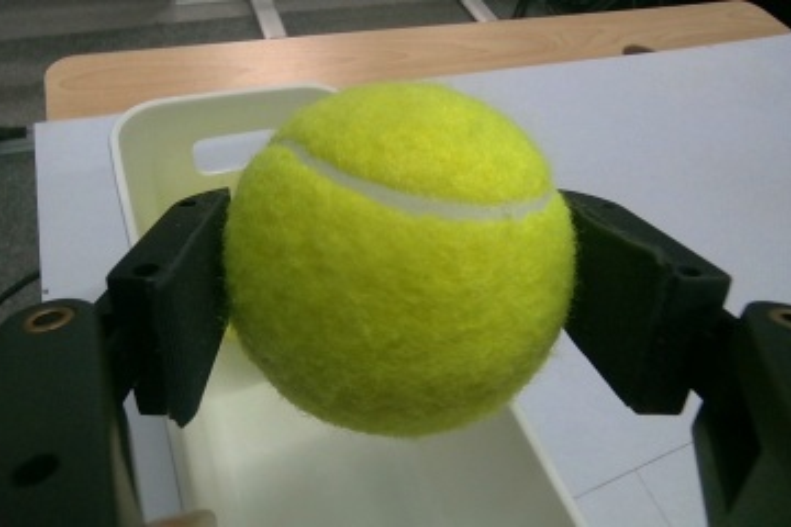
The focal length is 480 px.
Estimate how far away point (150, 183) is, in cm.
20.9
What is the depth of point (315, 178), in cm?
8.0
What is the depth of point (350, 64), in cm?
41.5
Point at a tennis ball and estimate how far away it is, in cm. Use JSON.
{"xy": [400, 233], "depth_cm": 7.5}
